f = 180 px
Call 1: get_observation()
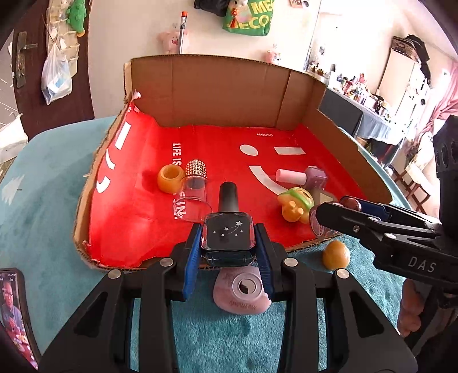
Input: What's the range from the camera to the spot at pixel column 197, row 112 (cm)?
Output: 30.1 cm
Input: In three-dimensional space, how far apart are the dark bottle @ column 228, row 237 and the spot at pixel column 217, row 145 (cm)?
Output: 20.6 cm
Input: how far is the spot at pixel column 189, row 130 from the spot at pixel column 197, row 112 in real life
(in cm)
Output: 3.7 cm
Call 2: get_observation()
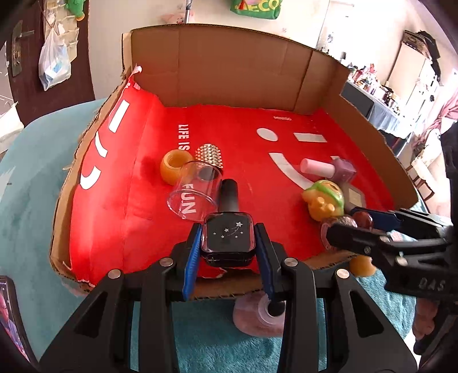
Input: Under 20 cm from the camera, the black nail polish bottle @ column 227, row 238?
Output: yes
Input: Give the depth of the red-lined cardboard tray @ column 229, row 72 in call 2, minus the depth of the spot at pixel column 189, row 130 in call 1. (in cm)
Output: -7.3 cm
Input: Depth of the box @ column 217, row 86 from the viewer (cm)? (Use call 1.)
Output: 27.4 cm
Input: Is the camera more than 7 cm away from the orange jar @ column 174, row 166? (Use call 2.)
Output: yes
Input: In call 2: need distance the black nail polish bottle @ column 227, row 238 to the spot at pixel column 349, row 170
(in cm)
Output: 17.7 cm
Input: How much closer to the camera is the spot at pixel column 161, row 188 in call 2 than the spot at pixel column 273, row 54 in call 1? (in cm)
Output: 89.0 cm
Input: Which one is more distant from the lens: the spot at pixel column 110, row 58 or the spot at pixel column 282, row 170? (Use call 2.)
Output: the spot at pixel column 110, row 58
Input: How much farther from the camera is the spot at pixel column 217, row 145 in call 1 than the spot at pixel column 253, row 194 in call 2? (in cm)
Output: 11.5 cm
